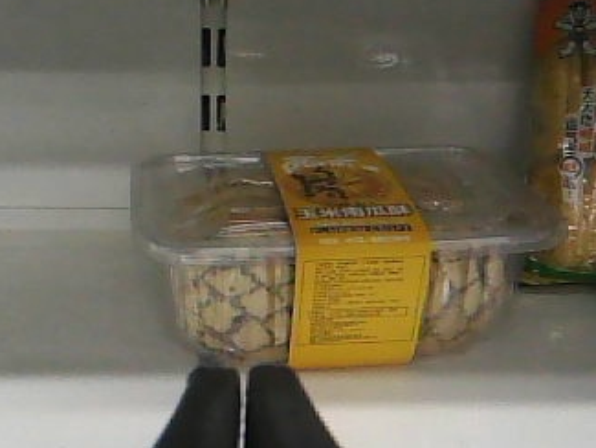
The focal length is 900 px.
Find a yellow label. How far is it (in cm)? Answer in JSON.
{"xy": [362, 234], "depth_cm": 47.8}
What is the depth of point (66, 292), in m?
0.611
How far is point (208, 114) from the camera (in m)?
0.670
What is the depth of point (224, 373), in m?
0.111
